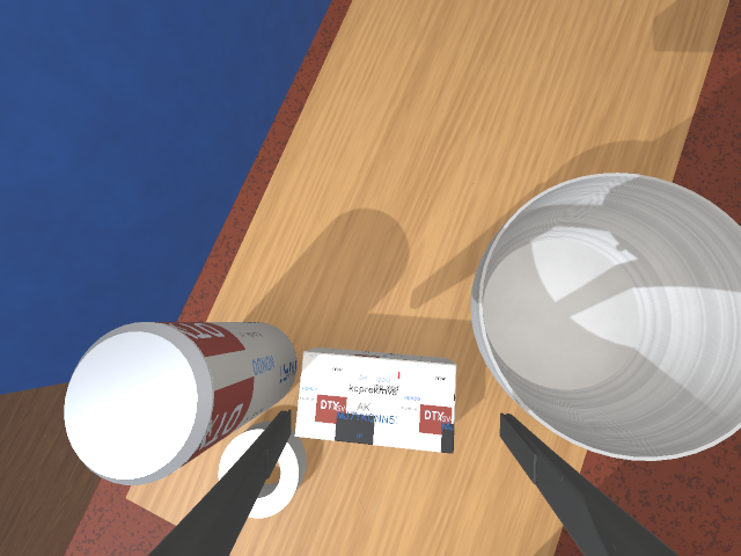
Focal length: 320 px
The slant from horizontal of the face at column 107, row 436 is 0 deg.
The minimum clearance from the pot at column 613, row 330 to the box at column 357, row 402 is 1.6 centimetres.
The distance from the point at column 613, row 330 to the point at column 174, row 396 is 27.4 centimetres.
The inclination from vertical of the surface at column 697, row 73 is 90 deg.
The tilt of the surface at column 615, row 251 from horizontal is 60 deg.
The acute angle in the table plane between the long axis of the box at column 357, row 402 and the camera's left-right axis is 4 deg.
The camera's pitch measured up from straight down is 9 deg.
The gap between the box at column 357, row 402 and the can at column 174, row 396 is 1.3 centimetres.
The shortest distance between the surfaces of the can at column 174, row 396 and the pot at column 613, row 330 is 12.4 centimetres.
